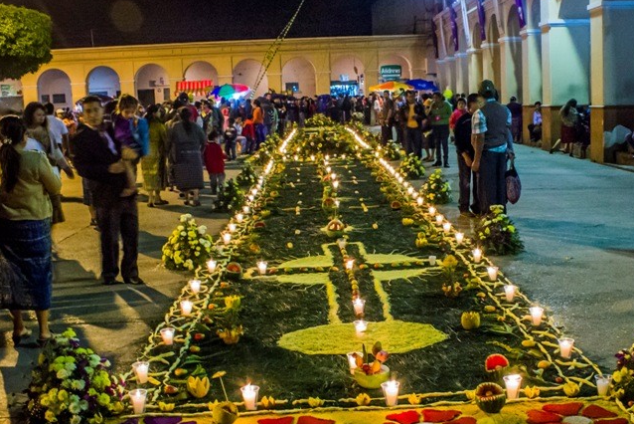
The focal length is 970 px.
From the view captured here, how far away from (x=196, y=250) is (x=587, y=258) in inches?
164

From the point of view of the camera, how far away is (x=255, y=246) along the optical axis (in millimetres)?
11498

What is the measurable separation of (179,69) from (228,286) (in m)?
52.9

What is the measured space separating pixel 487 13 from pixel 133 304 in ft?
96.1

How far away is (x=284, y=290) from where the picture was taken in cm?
929

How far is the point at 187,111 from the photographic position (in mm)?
15851

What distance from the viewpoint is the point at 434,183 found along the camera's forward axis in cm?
1532

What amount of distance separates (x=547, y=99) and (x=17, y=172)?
21.3m

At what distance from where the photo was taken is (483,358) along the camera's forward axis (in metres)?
6.55

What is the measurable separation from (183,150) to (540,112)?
15520mm

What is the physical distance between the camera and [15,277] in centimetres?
733

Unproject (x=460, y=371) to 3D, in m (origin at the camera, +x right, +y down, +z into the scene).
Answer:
(0.95, 1.05, 6.29)

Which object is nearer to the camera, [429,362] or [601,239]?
[429,362]

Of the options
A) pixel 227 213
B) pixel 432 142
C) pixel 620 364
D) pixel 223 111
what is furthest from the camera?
pixel 223 111

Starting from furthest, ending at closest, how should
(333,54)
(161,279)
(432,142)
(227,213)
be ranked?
1. (333,54)
2. (432,142)
3. (227,213)
4. (161,279)

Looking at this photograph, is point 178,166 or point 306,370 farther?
point 178,166

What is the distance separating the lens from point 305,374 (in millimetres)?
6376

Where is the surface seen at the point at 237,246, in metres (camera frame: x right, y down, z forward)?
(-0.97, 0.42, 11.83)

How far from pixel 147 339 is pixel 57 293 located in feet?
7.77

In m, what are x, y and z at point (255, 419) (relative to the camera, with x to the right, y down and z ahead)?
(-0.35, 1.18, 5.50)

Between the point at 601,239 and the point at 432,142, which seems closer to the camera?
the point at 601,239

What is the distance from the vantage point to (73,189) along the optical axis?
21615mm

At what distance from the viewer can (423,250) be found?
11.2 metres
